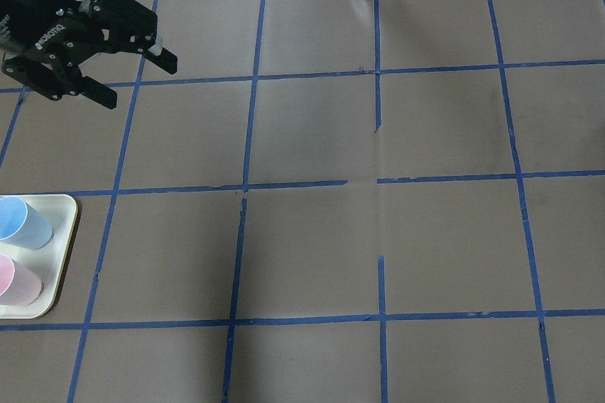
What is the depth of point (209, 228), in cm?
86.8
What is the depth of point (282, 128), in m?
0.94
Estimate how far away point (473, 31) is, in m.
1.00
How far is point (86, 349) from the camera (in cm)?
79.3
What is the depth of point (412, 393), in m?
0.74
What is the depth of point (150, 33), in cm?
45.3
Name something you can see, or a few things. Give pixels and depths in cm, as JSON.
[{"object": "blue cup on tray", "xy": [13, 220], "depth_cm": 84.9}]
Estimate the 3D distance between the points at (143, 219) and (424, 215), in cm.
49.5
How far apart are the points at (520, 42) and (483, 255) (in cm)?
45.2
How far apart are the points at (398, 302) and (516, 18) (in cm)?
63.0
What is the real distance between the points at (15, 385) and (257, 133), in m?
0.56
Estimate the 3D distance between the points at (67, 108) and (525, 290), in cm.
93.2
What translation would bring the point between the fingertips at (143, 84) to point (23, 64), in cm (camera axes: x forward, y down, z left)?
-5.4, -0.7, 9.0
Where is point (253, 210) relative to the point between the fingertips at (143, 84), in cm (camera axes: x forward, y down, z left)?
34.7, 14.9, -3.5
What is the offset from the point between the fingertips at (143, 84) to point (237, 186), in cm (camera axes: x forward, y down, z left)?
37.1, 10.8, -0.1
